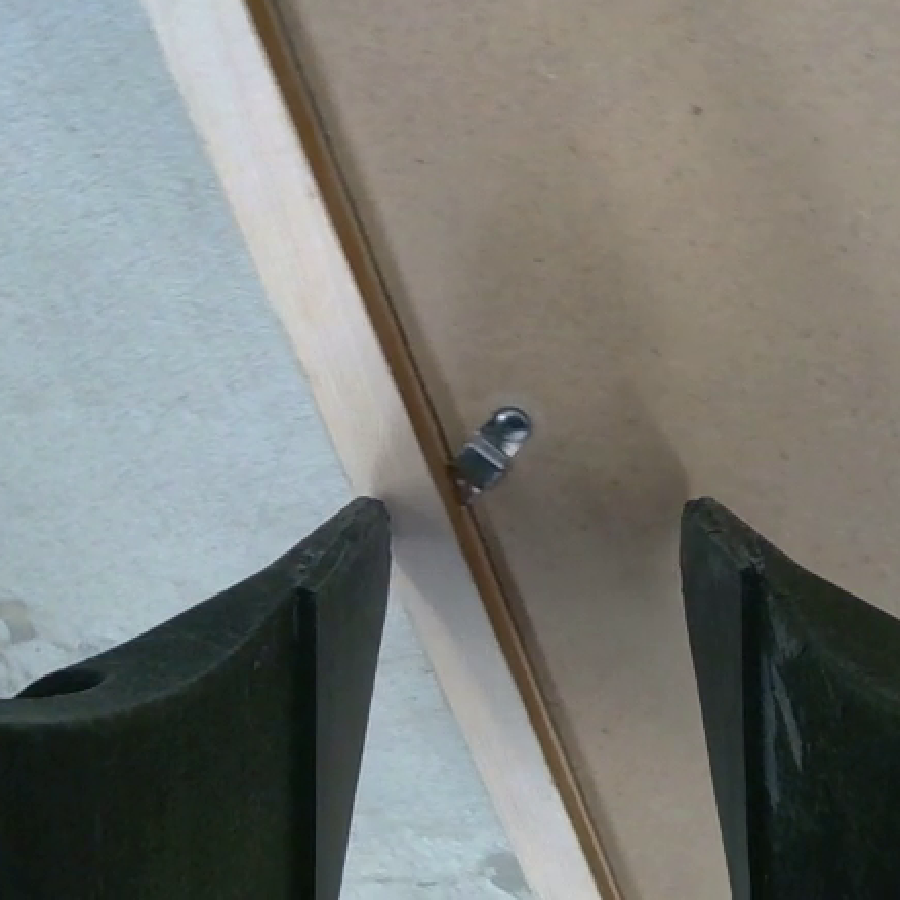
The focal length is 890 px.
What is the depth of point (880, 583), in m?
0.165
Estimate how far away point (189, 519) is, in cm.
18.4
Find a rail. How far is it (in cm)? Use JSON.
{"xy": [275, 265], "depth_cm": 13.8}
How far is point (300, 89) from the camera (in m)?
0.135
